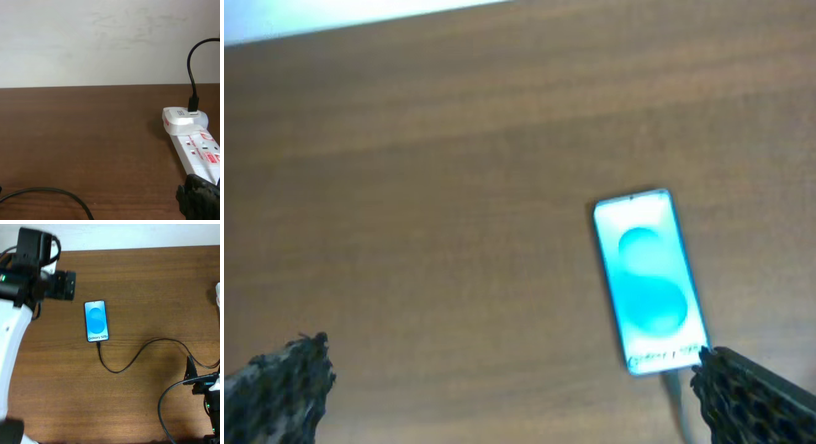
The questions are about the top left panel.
**Question:** Quick one: is the black plug @ [194, 104] leftward of the tool tip? True or false?
**Answer:** false

**Question:** How far forward, along the gripper's axis, is the black plug @ [194, 104] from the tips of the jaws? Roughly is fine.
**Answer:** 25 cm

